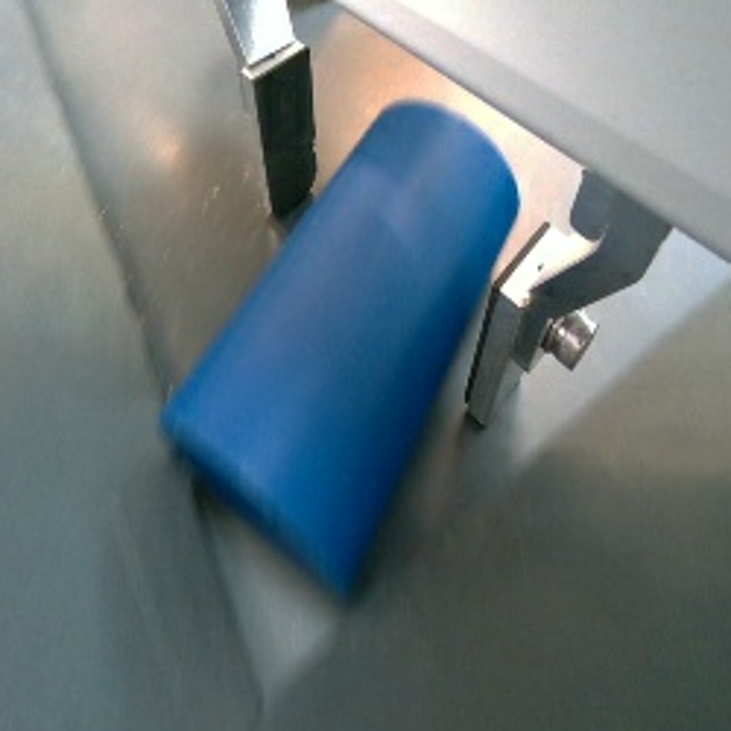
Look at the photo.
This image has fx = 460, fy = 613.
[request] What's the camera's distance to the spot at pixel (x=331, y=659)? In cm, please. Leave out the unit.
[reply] 9.5
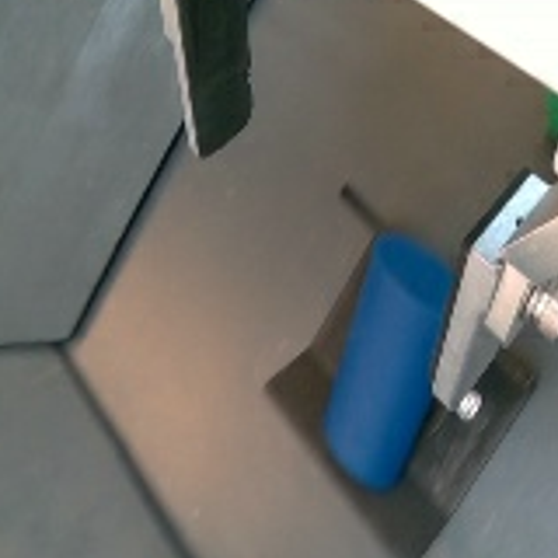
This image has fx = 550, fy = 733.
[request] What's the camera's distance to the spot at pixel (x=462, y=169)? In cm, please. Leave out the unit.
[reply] 33.9
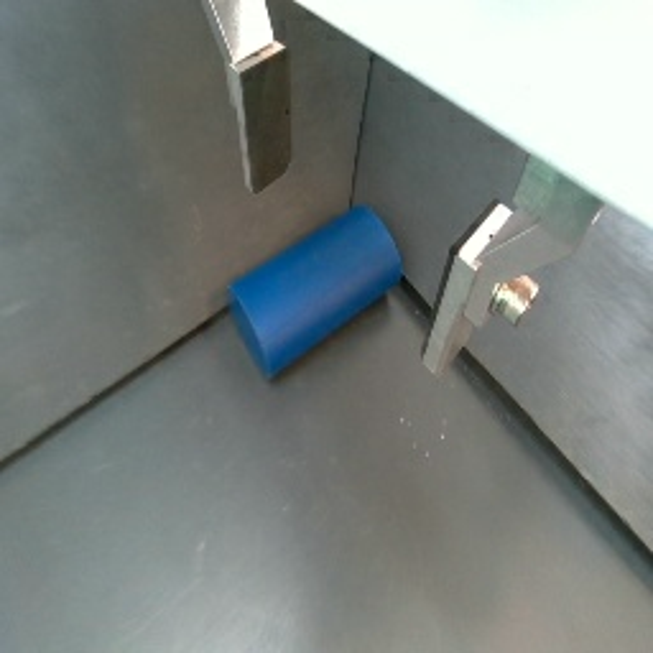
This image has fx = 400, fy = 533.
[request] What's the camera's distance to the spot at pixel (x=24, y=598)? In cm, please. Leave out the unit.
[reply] 18.6
